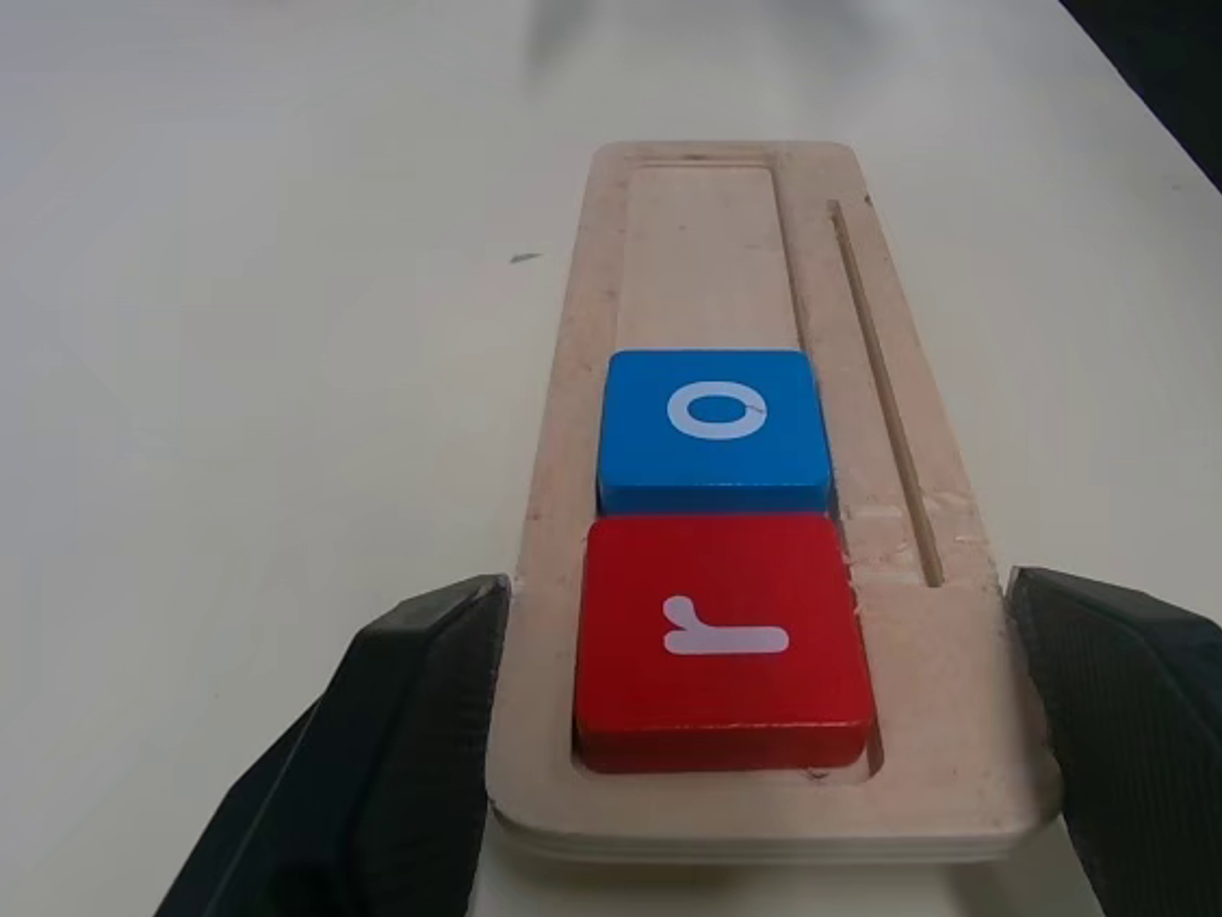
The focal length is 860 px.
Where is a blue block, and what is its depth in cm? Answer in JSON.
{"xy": [709, 432], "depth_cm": 11.8}
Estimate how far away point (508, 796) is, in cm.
8.6
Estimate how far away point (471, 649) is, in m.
0.085
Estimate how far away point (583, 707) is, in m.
0.087
